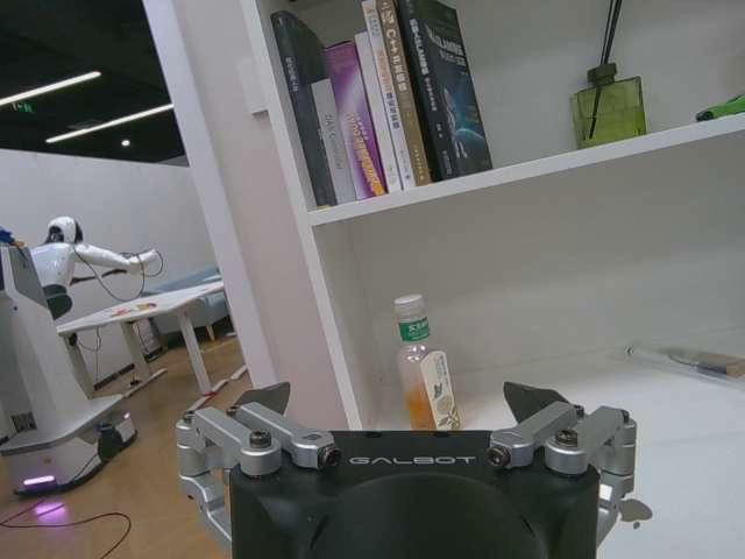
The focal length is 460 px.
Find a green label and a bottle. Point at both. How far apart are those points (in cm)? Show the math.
Green label: pixel (412, 331), depth ≈ 60.4 cm
Bottle: pixel (423, 363), depth ≈ 59.6 cm
Offset in the image plane ≈ 4.4 cm
Depth offset = 60.4 - 59.6 = 0.8 cm
Total distance = √(offset in the image plane² + depth offset²) = √(4.4² + 0.8²) = 4.5 cm
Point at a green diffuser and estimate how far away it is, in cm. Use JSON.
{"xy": [607, 110], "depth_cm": 67.8}
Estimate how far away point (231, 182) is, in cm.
80.5
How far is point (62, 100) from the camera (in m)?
5.555
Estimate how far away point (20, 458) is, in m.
2.229
